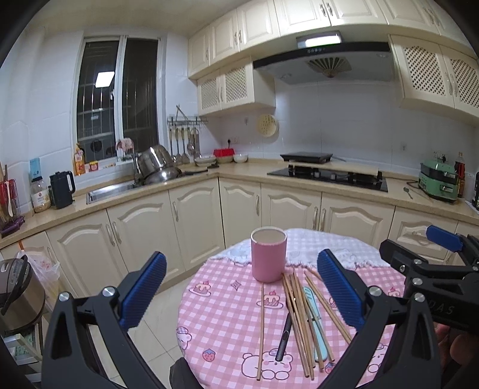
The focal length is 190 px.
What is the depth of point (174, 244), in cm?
121.7
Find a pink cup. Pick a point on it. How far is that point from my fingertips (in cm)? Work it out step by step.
Where the fingertips would meet: at (241, 248), depth ≈ 13.1 cm
Pink cup: at (263, 266), depth ≈ 38.5 cm
Ahead = object depth - fingertip depth = 38.5 - 13.1 = 25.4 cm
Right of the fingertips ≈ 4.9 cm
Down from the fingertips ≈ 11.1 cm
Distance = √(ahead² + right² + down²) = √(25.4² + 4.9² + 11.1²) = 28.1 cm
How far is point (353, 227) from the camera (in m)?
0.816
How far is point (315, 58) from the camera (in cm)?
77.5
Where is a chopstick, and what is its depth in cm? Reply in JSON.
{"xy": [340, 326], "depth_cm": 24.7}
